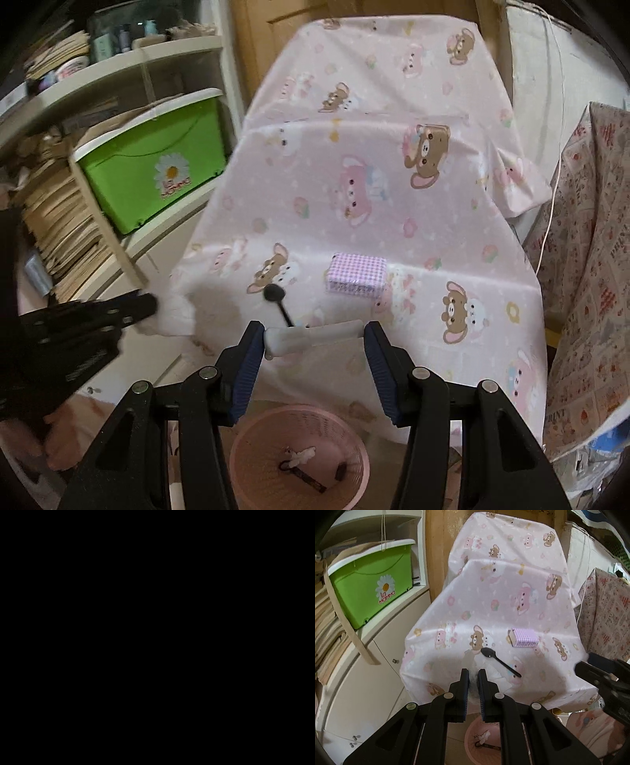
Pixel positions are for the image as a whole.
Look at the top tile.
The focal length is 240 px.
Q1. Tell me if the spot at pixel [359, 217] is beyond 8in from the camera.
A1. yes

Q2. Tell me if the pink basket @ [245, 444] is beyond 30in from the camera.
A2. no

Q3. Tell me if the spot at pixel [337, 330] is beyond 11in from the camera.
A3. no

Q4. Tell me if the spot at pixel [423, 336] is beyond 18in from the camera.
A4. no

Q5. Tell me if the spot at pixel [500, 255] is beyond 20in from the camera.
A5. no

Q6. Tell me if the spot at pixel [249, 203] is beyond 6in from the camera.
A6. yes

